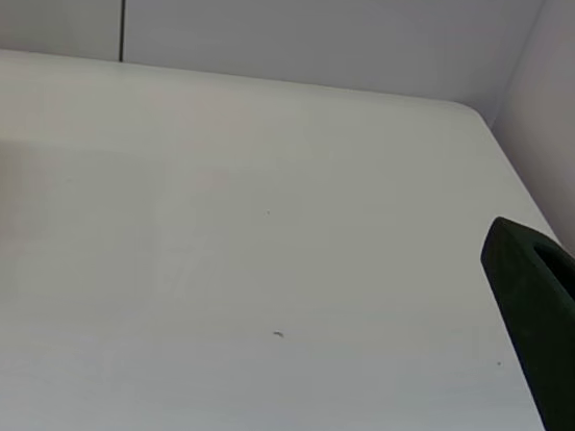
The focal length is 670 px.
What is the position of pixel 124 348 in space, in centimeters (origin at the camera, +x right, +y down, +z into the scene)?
(-8.4, 6.8, 33.5)

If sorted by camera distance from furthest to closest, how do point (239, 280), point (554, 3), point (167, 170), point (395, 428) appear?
point (554, 3) > point (167, 170) > point (239, 280) > point (395, 428)

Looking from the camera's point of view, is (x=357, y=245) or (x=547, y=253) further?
(x=357, y=245)

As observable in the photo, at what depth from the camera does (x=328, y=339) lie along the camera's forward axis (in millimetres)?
372

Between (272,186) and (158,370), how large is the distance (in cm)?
19.8

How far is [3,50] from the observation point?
612mm

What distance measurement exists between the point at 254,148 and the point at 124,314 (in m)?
0.217

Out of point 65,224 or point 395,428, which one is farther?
point 65,224

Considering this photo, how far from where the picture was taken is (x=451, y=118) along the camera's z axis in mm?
646

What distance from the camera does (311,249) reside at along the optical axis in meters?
0.439

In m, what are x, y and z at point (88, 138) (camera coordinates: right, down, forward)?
(-0.153, -0.059, 0.503)

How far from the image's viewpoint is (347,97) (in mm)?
644

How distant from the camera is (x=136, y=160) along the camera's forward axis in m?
0.490

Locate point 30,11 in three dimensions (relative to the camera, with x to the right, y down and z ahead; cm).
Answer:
(-23.6, -18.8, 60.1)

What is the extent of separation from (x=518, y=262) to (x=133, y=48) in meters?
0.564

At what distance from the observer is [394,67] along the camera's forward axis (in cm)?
66.2

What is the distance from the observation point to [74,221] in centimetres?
41.5

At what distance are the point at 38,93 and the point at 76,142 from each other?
88 mm

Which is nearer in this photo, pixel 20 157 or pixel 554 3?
pixel 20 157

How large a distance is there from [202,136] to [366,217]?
0.482ft

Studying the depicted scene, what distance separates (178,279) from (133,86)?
10.38 inches

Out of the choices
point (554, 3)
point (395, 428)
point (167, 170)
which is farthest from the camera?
point (554, 3)

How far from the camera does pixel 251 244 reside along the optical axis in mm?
431
